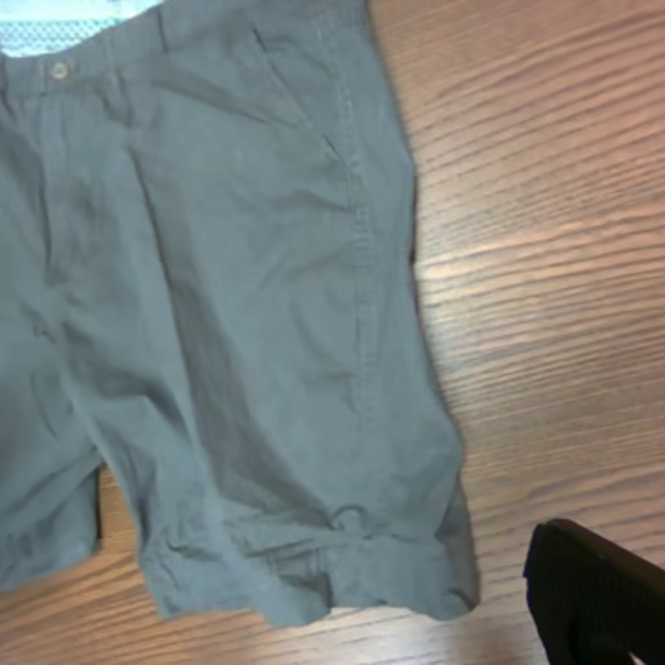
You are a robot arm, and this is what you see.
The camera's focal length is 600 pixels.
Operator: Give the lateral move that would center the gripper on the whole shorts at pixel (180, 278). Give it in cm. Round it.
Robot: 6 left
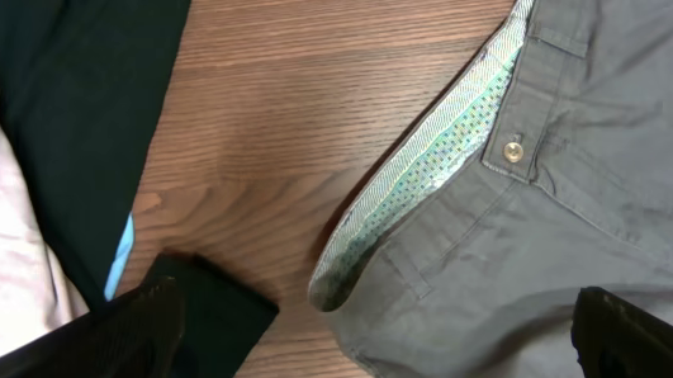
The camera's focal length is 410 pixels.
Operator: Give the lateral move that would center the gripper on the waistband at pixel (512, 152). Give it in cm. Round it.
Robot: 10 right
